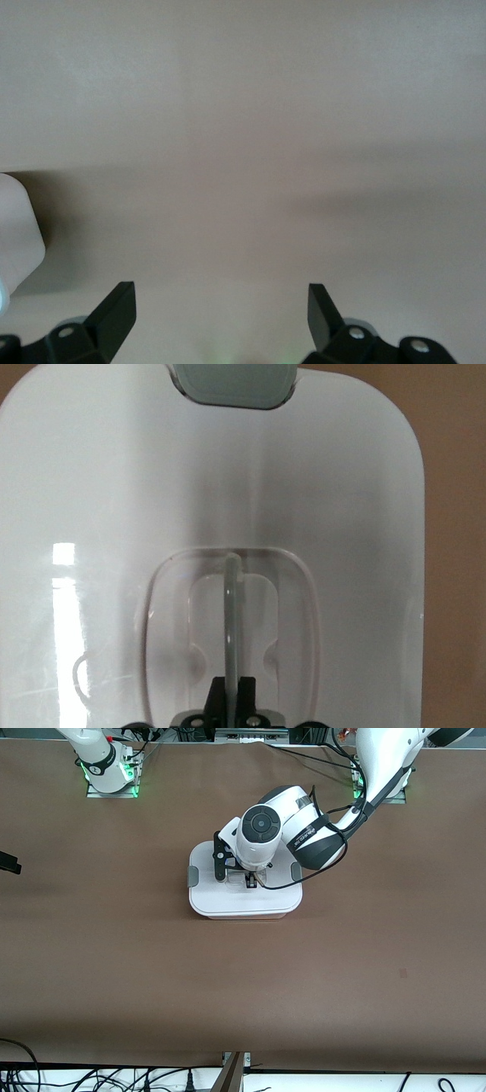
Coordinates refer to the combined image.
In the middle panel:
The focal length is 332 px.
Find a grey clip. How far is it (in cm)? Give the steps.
Location: (234, 381)
Edges: (175, 386), (294, 386)
Apparent span = 294 - 175 = 119 px
Physical span ≈ 7.2 cm
Distance = focal length · physical span / apparent span = 332 · 7.2 / 119 = 20.1 cm
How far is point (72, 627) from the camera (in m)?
0.181
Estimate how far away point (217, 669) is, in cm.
19.1
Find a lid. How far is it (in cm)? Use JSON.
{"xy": [90, 492], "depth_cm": 18.2}
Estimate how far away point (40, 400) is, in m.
0.172
